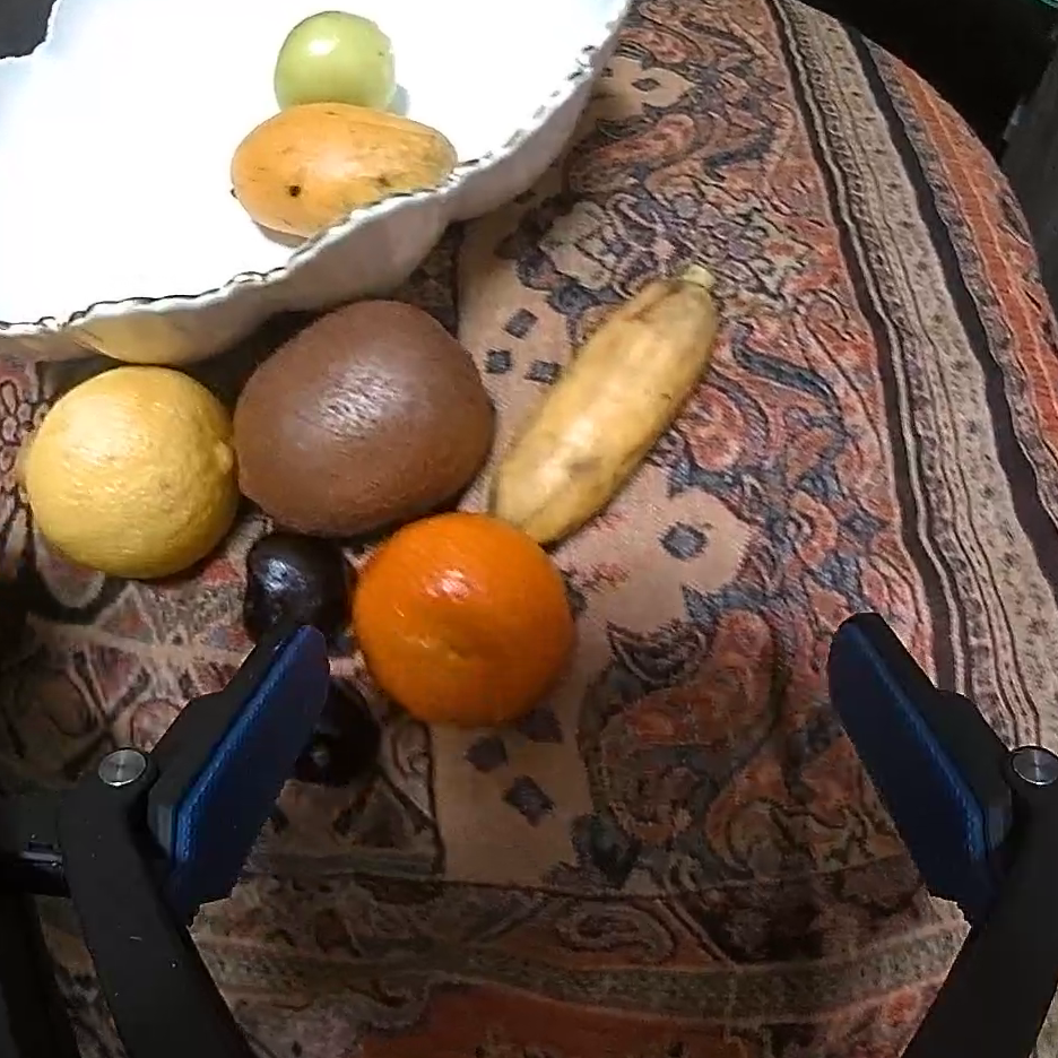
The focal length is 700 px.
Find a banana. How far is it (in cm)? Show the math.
Pixel: (638, 370)
Opposite edges: (567, 367), (659, 435)
Span in pixels = √((659 - 567)² + (435 - 367)²) = 114 px
Physical span ≈ 2.8 cm
Depth = focal length · physical span / span in pixels = 700 · 2.8 / 114 = 17.2 cm
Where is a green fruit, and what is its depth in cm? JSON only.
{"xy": [337, 59], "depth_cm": 21.0}
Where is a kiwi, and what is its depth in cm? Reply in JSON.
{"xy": [362, 426], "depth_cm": 14.4}
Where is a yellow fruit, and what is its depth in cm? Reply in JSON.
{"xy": [129, 461], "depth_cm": 13.4}
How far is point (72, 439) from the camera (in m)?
0.133
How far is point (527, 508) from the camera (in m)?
0.157
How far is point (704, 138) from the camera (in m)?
0.251
